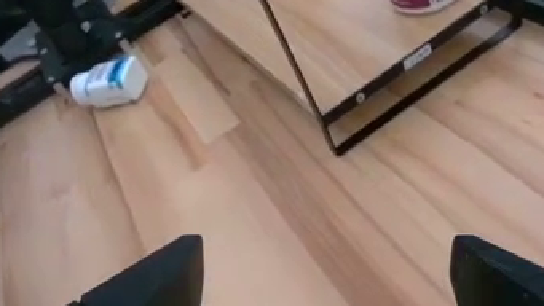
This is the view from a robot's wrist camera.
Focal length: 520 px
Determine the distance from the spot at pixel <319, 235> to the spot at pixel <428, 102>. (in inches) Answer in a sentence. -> The straight-line distance between the spot at pixel <319, 235> and the spot at pixel <428, 102> is 5.8 in.
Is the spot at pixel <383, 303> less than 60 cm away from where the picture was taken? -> Yes.
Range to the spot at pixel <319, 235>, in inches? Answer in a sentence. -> The distance from the camera to the spot at pixel <319, 235> is 15.0 in.
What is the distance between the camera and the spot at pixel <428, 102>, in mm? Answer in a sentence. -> From where the picture was taken, the spot at pixel <428, 102> is about 429 mm away.
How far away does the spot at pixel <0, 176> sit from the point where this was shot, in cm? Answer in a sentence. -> Looking through the camera, the spot at pixel <0, 176> is about 63.5 cm away.
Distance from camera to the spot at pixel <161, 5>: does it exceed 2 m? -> No.
